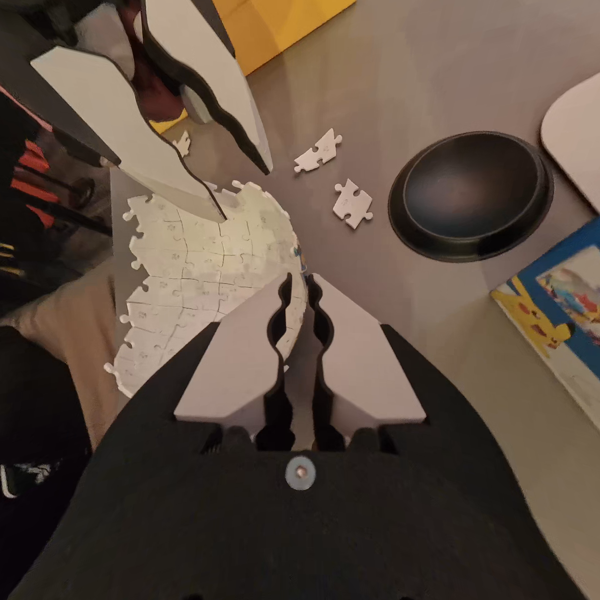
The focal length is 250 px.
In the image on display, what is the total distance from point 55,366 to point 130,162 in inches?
12.67

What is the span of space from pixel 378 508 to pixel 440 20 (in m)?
0.311

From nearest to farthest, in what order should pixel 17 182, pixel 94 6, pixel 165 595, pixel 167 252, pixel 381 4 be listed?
pixel 165 595, pixel 94 6, pixel 167 252, pixel 381 4, pixel 17 182

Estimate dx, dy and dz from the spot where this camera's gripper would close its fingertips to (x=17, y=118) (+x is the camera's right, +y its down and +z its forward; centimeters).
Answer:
(-23.6, -13.6, 5.7)

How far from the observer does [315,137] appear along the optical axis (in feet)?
0.733

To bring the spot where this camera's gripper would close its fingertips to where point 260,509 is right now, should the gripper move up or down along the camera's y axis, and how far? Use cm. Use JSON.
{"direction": "down", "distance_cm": 5.2}

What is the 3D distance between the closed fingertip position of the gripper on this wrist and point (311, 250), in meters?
0.060

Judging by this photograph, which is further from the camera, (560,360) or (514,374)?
(514,374)

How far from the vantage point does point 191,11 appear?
0.119 m

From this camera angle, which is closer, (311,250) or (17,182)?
(311,250)

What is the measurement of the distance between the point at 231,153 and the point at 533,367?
0.989 feet

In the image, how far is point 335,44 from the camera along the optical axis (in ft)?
0.761

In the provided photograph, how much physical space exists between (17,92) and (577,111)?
0.280 m

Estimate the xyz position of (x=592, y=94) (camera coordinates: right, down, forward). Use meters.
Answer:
(0.170, -0.119, 0.146)

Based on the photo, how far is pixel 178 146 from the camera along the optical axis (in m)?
0.294

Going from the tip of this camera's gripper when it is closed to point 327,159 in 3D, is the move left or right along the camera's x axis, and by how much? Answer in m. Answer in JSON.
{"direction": "right", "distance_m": 0.023}

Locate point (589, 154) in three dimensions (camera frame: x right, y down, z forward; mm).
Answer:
(163, -82, 142)

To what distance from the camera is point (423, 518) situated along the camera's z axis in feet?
0.144

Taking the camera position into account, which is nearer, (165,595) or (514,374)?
(165,595)

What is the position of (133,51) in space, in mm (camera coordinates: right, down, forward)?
(-91, -135, 137)

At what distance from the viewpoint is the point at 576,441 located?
127 mm

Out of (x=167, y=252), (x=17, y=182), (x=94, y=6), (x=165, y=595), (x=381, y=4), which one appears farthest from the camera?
(x=17, y=182)

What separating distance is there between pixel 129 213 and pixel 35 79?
0.081 m

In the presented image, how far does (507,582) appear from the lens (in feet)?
0.124

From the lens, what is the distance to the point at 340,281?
19.1cm

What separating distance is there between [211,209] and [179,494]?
13.8 cm

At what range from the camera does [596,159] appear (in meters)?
0.140
